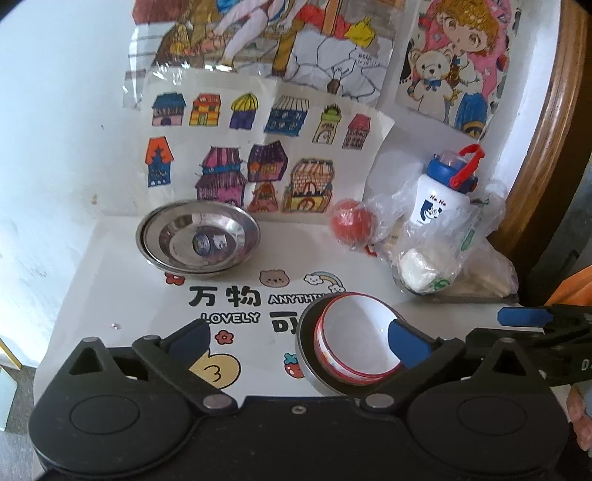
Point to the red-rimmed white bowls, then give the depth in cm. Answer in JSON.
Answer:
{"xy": [357, 340], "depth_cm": 26.9}

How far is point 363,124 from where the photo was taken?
0.40 metres

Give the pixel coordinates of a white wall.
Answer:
(56, 130)

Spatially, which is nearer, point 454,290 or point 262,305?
point 262,305

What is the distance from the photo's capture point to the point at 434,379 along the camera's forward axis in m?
0.07

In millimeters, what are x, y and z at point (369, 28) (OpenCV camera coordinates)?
(102, -328, 292)

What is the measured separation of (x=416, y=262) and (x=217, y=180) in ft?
1.03

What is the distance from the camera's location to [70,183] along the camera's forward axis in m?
0.32

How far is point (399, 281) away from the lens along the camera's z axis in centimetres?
38.8

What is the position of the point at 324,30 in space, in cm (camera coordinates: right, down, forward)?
(3.4, -30.8, 28.7)

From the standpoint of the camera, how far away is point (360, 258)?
0.44 meters

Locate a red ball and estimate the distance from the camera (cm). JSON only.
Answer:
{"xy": [352, 224], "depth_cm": 41.9}

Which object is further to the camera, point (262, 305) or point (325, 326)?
point (262, 305)

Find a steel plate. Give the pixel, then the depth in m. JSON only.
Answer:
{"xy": [309, 355], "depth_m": 0.224}

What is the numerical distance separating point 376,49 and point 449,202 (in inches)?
10.67

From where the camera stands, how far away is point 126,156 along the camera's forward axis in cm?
33.1

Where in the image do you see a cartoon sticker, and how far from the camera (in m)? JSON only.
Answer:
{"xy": [225, 337], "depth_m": 0.273}

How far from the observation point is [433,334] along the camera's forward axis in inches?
13.13

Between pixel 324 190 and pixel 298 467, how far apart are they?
1.447ft

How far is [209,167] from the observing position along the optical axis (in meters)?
0.38

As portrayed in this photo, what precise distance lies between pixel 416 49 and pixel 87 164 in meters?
0.55

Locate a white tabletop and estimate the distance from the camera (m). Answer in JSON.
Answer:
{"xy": [93, 296], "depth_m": 0.258}

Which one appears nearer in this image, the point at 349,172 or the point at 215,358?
the point at 215,358
